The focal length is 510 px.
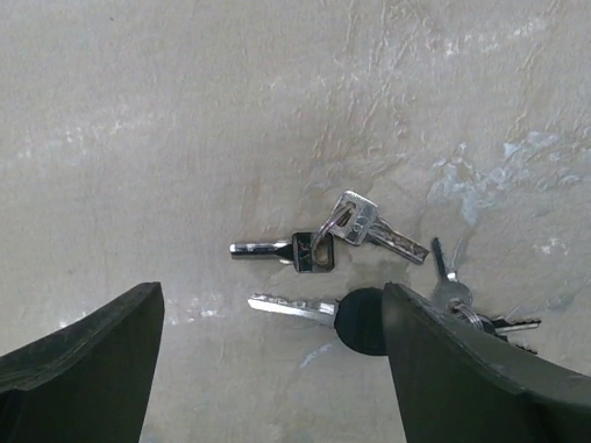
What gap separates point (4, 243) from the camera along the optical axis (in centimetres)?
20.6

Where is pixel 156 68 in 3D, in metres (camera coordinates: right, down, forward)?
(-0.053, -0.058, 0.188)

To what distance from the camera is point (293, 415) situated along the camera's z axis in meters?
0.213

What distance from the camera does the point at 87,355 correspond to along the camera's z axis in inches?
3.43

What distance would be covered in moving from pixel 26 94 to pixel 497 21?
0.587 feet

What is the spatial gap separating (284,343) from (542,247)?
10.6cm

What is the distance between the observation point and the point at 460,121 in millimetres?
185

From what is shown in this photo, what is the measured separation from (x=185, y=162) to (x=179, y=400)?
0.102m

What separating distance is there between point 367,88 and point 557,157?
7.4 centimetres

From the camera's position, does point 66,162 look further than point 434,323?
Yes

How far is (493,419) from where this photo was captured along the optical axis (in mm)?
74

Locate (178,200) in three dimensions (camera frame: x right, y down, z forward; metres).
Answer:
(-0.046, -0.008, 0.198)

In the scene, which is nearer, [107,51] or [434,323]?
[434,323]

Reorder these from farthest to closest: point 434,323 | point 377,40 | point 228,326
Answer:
point 228,326, point 377,40, point 434,323

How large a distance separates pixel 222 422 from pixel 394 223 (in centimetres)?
11.1

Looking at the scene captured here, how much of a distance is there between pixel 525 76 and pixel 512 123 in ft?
0.056

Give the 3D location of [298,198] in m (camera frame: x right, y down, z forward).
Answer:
(0.001, -0.009, 0.194)

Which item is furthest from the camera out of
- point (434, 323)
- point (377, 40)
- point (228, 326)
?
point (228, 326)

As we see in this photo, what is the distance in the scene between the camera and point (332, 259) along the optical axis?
0.643 feet

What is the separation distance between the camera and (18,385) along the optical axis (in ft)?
0.228

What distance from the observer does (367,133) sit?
0.188 m

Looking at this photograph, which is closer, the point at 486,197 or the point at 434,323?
the point at 434,323

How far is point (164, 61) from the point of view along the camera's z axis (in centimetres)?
18.8
